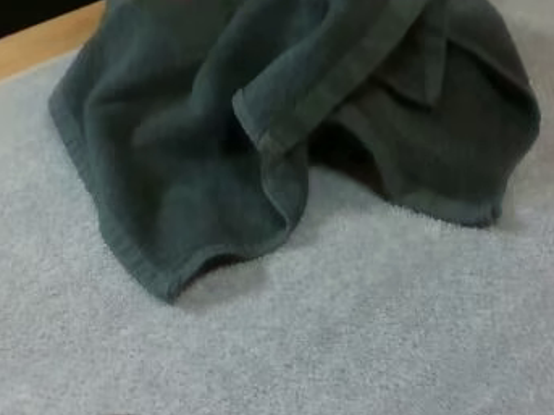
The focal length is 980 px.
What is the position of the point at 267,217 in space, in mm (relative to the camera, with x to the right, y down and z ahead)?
(-5, 5, 542)

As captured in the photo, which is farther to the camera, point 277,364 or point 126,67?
point 126,67

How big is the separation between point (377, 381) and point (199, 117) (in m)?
0.20

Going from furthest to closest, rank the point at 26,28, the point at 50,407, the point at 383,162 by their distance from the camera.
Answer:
the point at 26,28
the point at 383,162
the point at 50,407

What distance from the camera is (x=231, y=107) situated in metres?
0.56

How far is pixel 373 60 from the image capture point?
20.91 inches

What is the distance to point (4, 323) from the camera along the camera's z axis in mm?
499

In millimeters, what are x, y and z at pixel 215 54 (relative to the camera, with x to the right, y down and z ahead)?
(-34, -87, 562)

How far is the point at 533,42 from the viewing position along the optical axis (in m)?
0.67

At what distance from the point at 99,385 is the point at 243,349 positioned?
69mm

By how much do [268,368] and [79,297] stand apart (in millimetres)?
109

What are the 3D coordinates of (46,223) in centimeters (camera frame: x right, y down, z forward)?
(-12.7, 0.9, 55.2)

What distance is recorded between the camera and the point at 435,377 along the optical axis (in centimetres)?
46.0

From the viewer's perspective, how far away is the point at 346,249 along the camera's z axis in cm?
52.9

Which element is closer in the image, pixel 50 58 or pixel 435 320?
pixel 435 320

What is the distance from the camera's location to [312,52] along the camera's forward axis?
51.9cm

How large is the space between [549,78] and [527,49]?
0.04 meters

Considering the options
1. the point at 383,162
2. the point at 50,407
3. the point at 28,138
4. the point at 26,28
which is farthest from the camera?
the point at 26,28

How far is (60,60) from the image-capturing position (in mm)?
674

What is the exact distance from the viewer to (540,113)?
2.000 ft

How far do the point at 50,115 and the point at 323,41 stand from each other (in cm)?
19.9

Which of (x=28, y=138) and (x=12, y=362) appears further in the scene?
(x=28, y=138)

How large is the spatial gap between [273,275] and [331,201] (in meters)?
0.07
